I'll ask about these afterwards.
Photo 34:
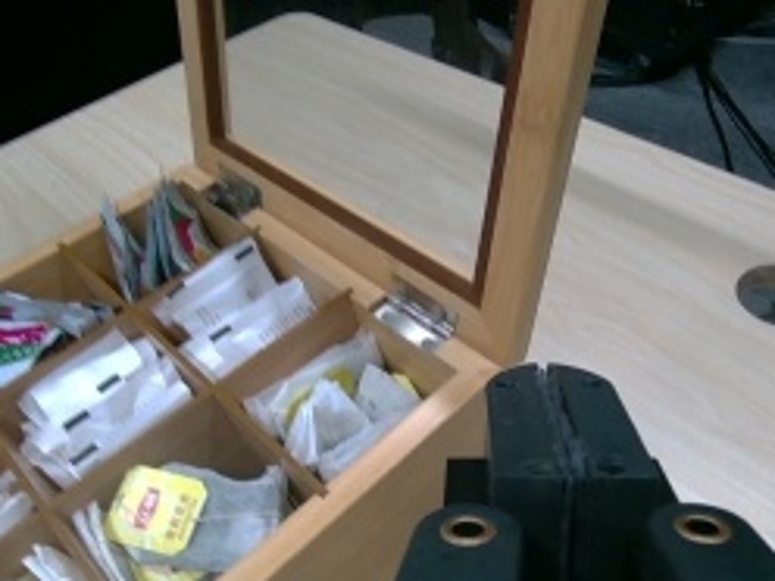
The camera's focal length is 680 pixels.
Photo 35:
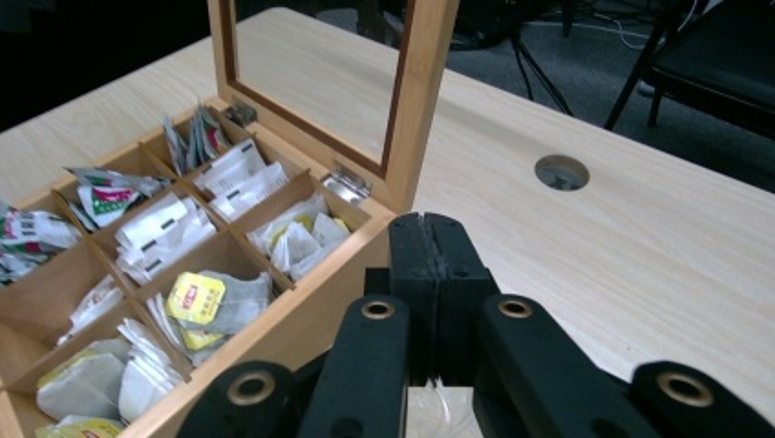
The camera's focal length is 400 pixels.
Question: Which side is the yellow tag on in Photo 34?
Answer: left

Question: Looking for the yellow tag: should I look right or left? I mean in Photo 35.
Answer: left

